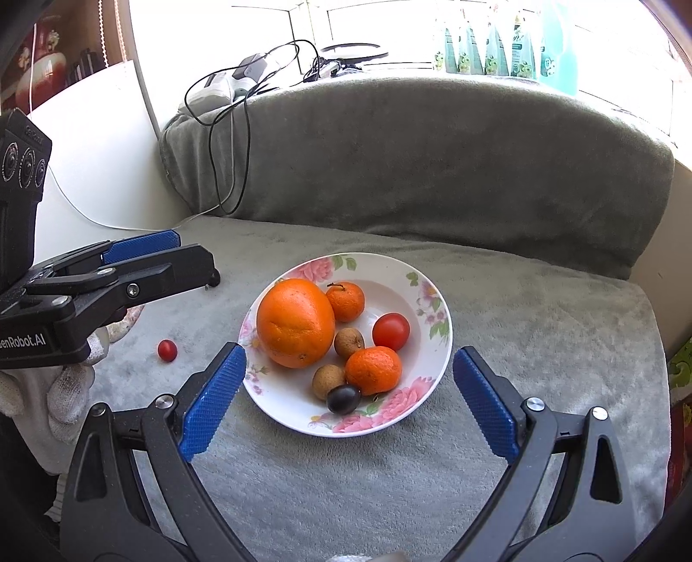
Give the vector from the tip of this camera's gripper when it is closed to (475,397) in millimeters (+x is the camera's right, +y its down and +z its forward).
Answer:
(46, 10, -46)

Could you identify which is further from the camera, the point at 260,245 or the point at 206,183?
the point at 206,183

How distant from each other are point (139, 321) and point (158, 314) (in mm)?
38

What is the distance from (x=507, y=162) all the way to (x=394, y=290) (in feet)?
0.602

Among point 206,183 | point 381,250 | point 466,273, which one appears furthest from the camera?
point 206,183

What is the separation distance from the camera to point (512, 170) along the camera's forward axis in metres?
0.229

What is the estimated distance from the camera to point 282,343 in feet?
0.583

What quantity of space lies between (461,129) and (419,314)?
0.625 feet

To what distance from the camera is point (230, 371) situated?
0.305 ft

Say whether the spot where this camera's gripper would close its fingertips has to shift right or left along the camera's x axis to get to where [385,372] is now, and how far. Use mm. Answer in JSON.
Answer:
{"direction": "right", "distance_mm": 24}

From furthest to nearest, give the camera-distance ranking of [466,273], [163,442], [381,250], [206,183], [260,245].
[206,183] → [260,245] → [381,250] → [466,273] → [163,442]

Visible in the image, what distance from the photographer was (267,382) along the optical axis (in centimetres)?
19.0

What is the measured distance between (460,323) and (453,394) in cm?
6.9

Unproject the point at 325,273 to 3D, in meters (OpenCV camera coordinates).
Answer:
(-0.022, 0.001, 0.269)

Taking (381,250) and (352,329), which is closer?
(352,329)

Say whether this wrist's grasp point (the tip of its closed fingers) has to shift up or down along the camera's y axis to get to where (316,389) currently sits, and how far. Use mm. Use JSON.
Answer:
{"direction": "down", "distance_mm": 49}

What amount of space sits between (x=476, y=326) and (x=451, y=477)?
0.442ft

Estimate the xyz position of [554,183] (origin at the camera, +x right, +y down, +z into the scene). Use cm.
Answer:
(22.3, -9.6, 21.1)

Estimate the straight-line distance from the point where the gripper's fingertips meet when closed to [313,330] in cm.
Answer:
5.9

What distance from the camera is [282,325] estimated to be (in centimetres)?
18.0

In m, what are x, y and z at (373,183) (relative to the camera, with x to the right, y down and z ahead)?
(0.032, -0.110, 0.314)

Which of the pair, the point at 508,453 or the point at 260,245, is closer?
the point at 508,453

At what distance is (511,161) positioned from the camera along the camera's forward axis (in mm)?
223

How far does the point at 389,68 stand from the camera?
699 millimetres

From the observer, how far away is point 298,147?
312 millimetres

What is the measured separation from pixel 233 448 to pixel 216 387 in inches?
5.44

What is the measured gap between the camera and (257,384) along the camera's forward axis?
185 mm
